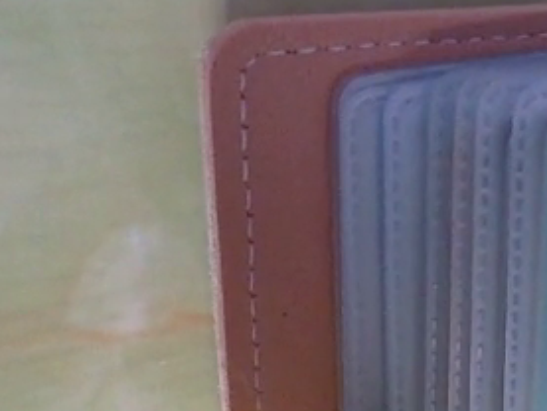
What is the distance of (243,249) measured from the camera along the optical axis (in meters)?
0.08

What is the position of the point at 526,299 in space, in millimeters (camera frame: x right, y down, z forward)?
(27, 10, 80)

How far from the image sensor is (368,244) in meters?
0.08

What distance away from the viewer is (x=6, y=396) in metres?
0.08

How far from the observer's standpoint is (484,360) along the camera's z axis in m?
0.08

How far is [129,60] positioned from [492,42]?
3.7cm

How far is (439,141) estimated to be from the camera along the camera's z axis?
77 millimetres

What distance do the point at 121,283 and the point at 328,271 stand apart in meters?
0.02

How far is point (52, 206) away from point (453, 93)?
0.04 meters

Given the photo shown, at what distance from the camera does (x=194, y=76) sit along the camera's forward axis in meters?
0.08

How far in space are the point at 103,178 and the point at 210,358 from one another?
0.02 meters

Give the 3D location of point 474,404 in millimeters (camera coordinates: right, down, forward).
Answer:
(23, 22, 85)

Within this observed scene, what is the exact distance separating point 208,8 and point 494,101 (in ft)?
0.10

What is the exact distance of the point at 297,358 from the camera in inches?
3.37

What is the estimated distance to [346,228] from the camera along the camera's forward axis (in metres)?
0.08

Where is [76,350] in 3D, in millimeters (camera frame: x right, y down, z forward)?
(-20, 15, 81)

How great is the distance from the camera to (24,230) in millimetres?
75
